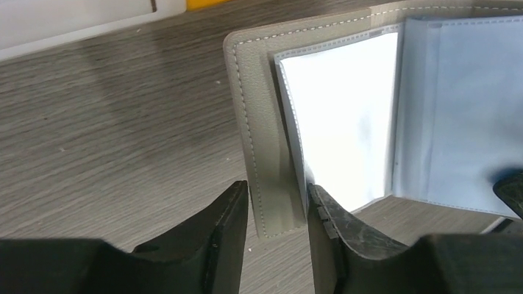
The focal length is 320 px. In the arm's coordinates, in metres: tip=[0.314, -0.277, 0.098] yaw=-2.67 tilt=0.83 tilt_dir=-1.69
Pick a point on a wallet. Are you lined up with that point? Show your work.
Wallet: pixel (418, 162)
Spot straight below the gripper: (275, 187)
Gap right in the picture ≈ 0.063 m
Gap up in the picture ≈ 0.011 m
Picture right, in the arm's axes = (cos(yaw), sin(yaw)) = (cos(-2.67), sin(-2.67)) = (-0.891, -0.454)
Picture up, in the arm's axes = (-sin(yaw), cos(yaw)) = (0.454, -0.891)
Move = gap right * picture right + gap up * picture up = 0.063 * (-0.891, -0.454) + 0.011 * (0.454, -0.891) = (-0.051, -0.038) m
Goal = tip + move = (0.314, -0.277) + (-0.051, -0.038) = (0.263, -0.315) m
Length of the move = sqrt((-0.051)^2 + (-0.038)^2) = 0.064 m
Lined up (within 0.02 m)? 0.064 >= 0.02, so no
